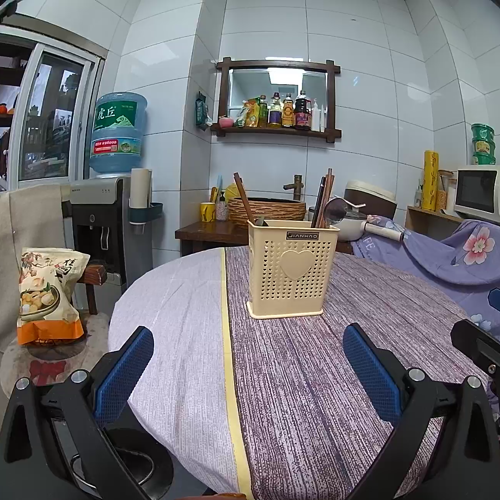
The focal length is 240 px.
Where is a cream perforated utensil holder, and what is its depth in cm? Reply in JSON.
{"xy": [290, 254], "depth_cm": 35.5}
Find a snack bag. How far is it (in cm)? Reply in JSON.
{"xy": [49, 276], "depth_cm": 40.4}
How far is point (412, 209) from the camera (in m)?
1.192
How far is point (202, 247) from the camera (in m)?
1.074
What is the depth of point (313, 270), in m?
0.373
